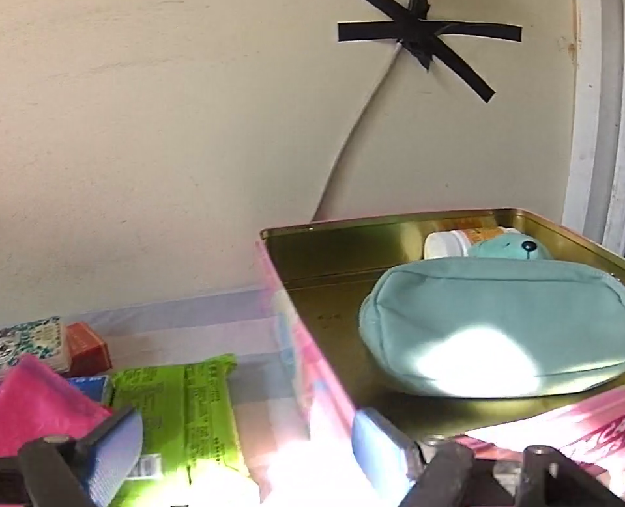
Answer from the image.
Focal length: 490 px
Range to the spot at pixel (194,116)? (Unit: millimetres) 441 mm.
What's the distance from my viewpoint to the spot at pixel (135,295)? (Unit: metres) 0.481 m.
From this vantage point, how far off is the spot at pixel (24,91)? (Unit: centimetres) 37.6 cm.
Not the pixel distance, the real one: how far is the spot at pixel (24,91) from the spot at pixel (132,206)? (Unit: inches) 6.2 in.
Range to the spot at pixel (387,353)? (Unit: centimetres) 30.9 cm.
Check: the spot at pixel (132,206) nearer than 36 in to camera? Yes.
